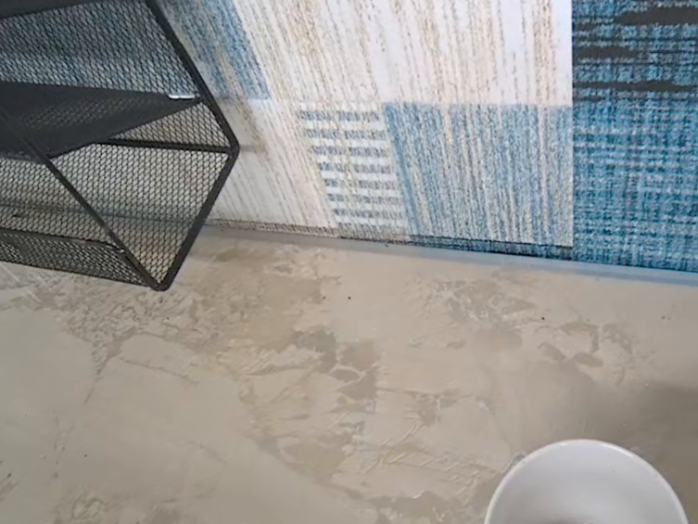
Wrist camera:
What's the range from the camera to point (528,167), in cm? about 43.1 cm
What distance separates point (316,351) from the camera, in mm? about 458 mm
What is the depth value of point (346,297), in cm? about 48.3 cm
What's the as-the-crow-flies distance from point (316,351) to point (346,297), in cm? about 4.8 cm
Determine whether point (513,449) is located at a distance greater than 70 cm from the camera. nope
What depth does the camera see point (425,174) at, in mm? about 471 mm
